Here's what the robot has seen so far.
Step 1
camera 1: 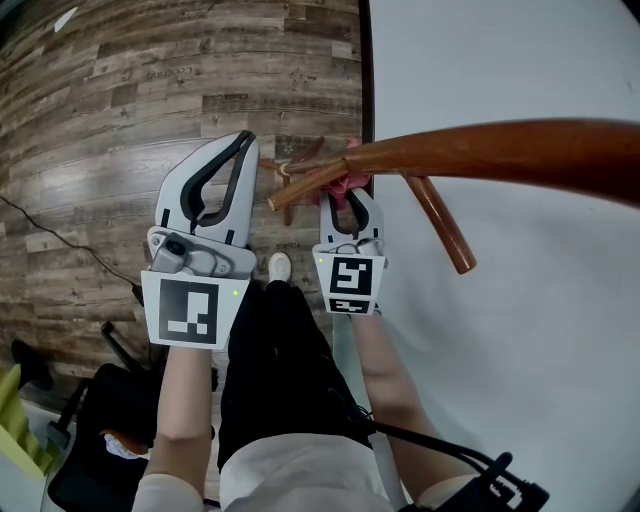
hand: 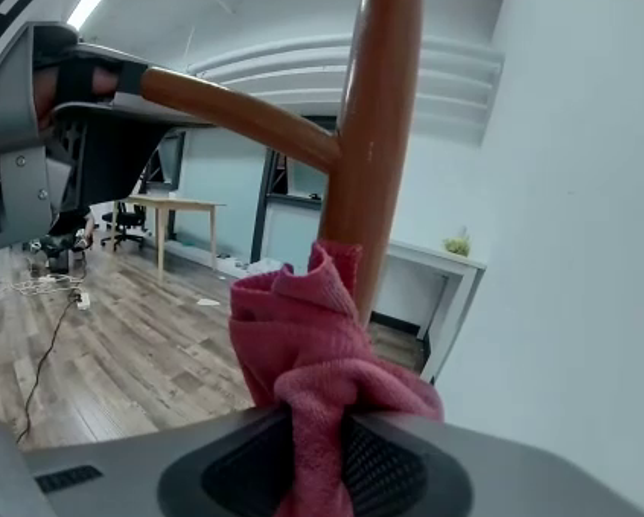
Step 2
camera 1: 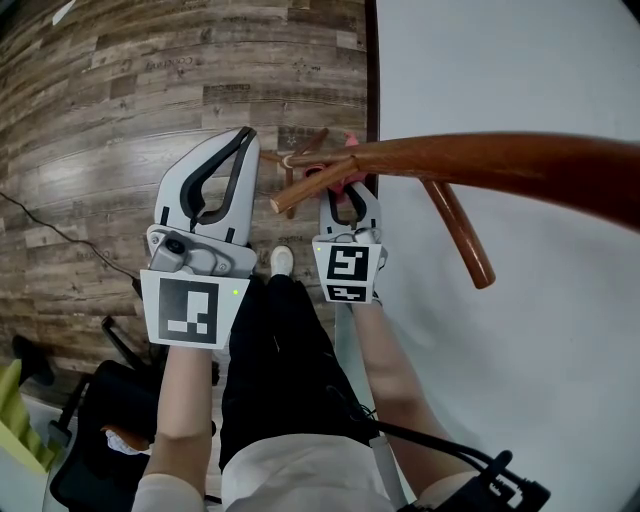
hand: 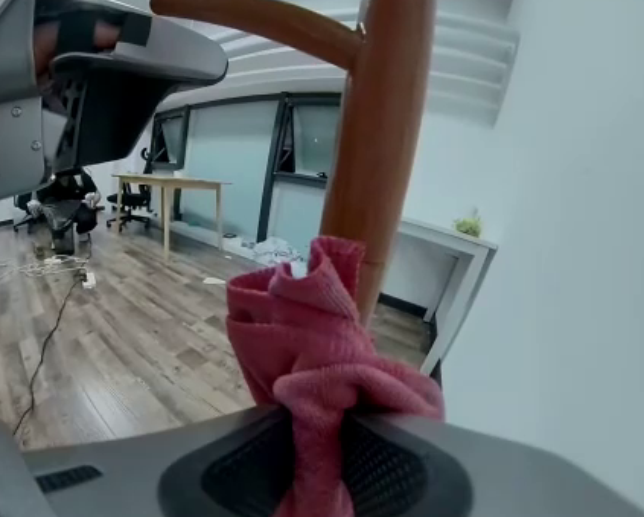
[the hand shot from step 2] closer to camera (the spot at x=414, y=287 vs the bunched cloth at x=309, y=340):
bunched cloth at x=309, y=340
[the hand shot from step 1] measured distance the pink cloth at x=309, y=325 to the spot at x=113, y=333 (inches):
64.3
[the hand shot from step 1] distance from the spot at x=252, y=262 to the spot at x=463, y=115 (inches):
117.5
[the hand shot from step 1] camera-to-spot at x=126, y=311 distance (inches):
52.5
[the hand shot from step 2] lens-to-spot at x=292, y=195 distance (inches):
117.2
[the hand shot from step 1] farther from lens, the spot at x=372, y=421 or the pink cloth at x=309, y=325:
pink cloth at x=309, y=325
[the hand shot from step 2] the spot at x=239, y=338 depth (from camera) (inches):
3.8
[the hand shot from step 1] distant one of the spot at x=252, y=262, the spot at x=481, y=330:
spot at x=252, y=262
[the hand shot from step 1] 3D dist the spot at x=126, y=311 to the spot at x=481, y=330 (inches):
84.6
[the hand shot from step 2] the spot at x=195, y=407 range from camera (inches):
26.2
